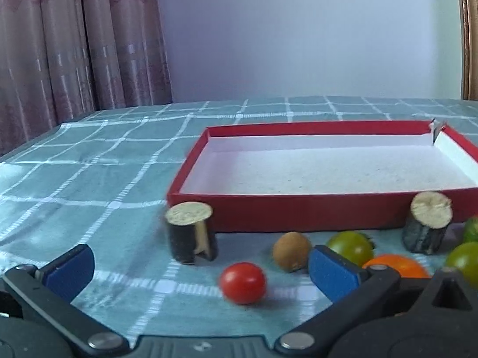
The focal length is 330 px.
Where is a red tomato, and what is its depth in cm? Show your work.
Pixel: (241, 283)
Opposite edges: (218, 283), (266, 283)
Span in the image = 266 - 218 = 48 px
Real span: about 2.8 cm
Distance from the camera = focal length * real span / span in the image = 330 * 2.8 / 48 = 19.2 cm
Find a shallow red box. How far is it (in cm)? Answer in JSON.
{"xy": [348, 174], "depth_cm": 31.9}
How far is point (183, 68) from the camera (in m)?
1.392
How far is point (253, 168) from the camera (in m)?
0.361
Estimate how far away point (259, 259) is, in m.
0.219
